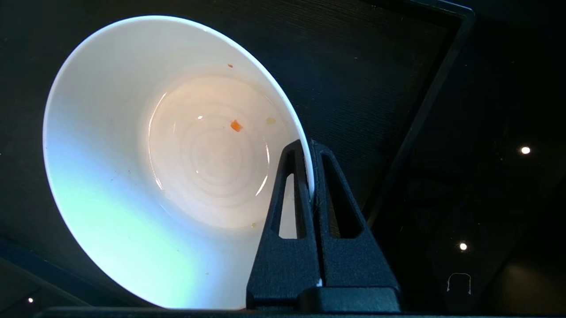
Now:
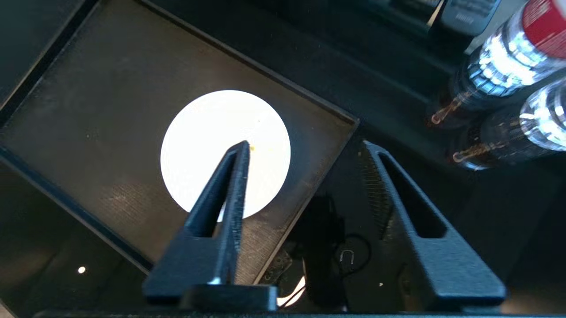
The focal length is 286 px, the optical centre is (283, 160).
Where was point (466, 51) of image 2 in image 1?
out of view
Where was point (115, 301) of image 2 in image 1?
out of view
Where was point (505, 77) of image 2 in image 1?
out of view
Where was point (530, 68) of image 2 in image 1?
out of view
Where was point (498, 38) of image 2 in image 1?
out of view
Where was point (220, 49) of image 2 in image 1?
out of view
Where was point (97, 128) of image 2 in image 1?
[14, 133]
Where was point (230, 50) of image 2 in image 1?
out of view
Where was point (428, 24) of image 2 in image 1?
out of view
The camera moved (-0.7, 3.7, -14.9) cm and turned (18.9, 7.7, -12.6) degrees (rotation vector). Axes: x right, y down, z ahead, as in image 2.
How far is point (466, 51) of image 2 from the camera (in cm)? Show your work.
Match in image 1: out of view, so can't triangulate
Depth ≈ 31.4 cm
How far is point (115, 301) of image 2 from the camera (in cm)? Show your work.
Match in image 1: out of view, so can't triangulate
Depth ≈ 29.7 cm
